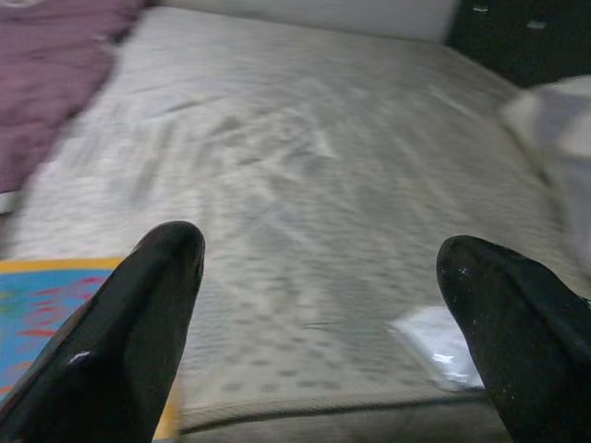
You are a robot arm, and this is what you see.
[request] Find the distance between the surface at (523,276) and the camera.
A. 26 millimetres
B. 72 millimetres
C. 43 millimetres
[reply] B
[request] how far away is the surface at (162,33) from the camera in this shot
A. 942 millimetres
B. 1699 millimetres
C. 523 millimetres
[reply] A
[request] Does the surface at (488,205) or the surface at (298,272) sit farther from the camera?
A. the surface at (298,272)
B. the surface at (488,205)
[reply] B
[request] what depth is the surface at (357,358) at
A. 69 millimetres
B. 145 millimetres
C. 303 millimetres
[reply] C
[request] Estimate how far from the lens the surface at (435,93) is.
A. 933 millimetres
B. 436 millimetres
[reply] A
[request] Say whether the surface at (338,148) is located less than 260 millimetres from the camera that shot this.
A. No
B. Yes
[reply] A
